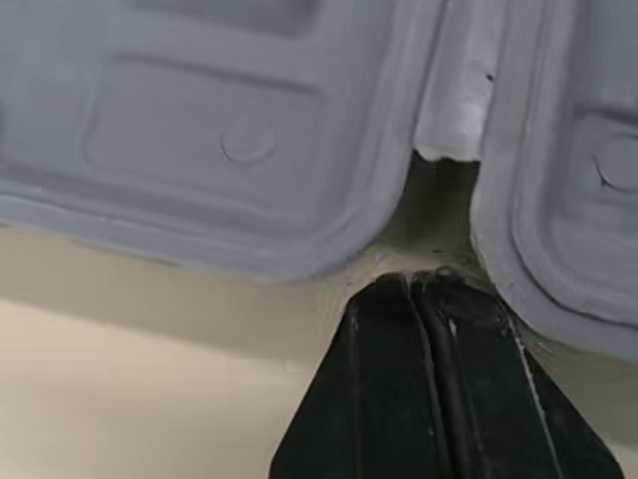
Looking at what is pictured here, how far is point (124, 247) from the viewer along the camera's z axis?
0.292 feet

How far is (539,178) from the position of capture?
0.080 m

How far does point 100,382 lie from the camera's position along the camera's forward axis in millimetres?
102

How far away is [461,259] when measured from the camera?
0.099 meters

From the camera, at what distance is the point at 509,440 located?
64mm

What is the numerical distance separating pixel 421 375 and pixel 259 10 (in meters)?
0.056

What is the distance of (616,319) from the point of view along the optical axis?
7.6 centimetres

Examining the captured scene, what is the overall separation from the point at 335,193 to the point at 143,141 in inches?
1.08

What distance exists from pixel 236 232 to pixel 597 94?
0.048 meters

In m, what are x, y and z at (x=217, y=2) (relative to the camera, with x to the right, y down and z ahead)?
(-0.014, -0.033, 0.102)

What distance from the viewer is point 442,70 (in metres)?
0.088

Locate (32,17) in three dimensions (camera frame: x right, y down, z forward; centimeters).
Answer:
(-4.0, -3.1, 10.4)

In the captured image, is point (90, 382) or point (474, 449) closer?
point (474, 449)

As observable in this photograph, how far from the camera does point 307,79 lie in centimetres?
9.9

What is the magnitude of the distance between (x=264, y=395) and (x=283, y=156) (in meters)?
0.032

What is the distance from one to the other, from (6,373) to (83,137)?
1.35 inches

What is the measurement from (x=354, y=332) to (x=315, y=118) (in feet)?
0.101

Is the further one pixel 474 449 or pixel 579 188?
pixel 579 188

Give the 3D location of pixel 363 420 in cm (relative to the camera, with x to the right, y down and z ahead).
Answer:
(0.4, 1.6, 6.6)

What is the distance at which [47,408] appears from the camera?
0.335 feet

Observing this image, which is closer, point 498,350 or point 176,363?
point 498,350
